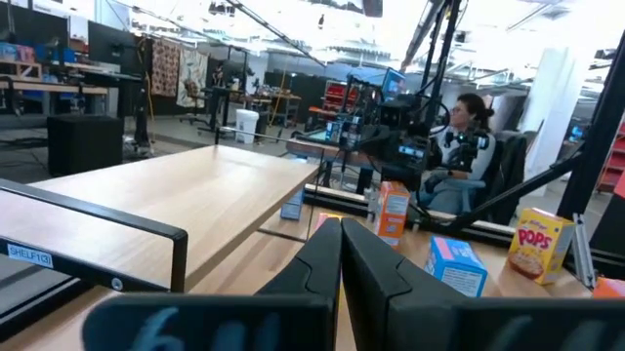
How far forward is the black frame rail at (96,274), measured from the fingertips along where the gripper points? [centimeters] About 5.3 centimeters along the axis.
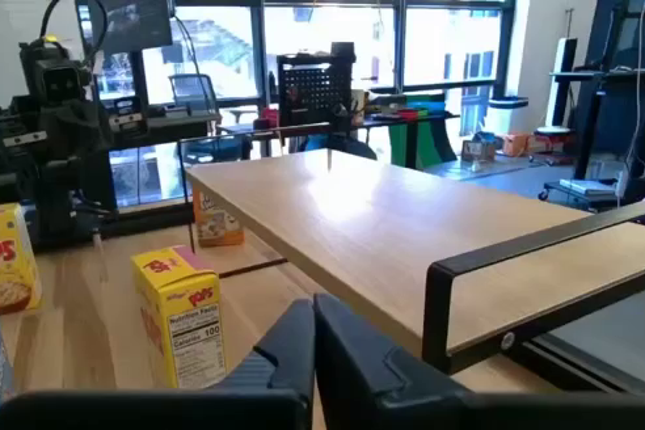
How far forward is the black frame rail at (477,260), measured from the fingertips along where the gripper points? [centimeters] About 4.0 centimeters along the axis.
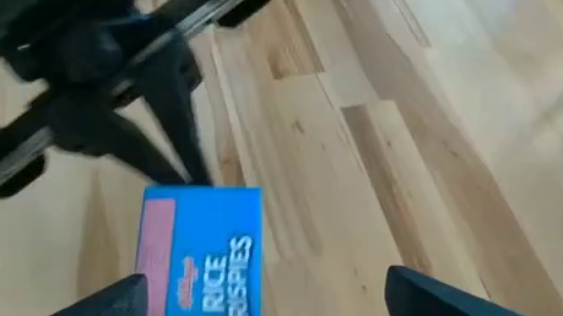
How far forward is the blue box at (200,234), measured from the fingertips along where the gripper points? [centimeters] About 4.2 centimeters along the axis.
